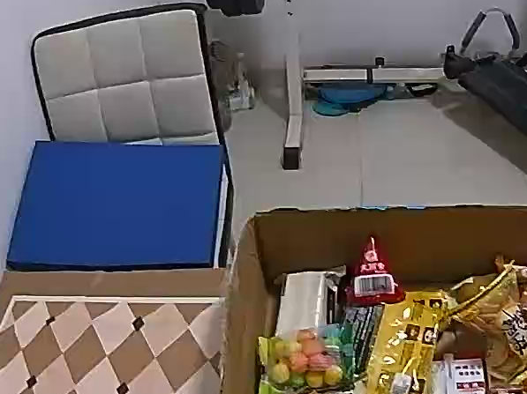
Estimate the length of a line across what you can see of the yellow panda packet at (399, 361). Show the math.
True span ≈ 5.8 cm
Endpoints: (369, 357), (431, 366)
Span in the image = √((431 − 369)² + (366 − 357)²) = 63 px
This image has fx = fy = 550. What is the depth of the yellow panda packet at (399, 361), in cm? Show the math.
Distance = focal length × true span ÷ span in the image = 550 × 5.8 ÷ 63 = 50.6 cm
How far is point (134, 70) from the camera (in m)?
1.03
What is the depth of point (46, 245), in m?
0.94
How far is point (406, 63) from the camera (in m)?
2.12
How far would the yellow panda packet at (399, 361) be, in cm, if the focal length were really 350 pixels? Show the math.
Distance = focal length × true span ÷ span in the image = 350 × 5.8 ÷ 63 = 32.2 cm
